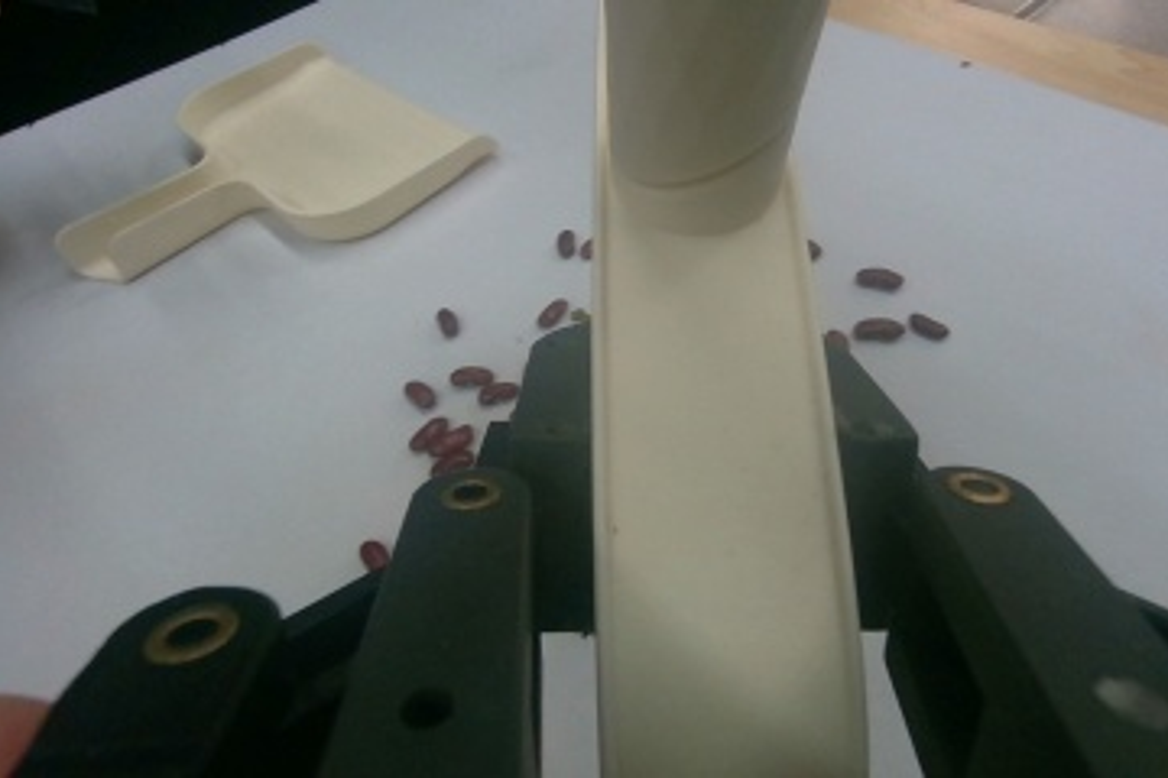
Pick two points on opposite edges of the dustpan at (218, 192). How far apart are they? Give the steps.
True span ≈ 18.5 cm
Opposite edges: (71, 261), (410, 104)
Span in the image = √((410 - 71)² + (261 - 104)²) = 374 px
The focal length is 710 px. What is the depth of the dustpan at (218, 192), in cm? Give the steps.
Distance from the camera = focal length × true span / span in the image = 710 × 18.5 / 374 = 35.1 cm
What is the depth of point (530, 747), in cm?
4.8
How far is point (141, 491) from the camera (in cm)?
25.4
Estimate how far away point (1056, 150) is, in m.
0.325
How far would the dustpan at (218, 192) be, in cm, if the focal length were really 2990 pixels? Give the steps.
Distance from the camera = focal length × true span / span in the image = 2990 × 18.5 / 374 = 147.9 cm
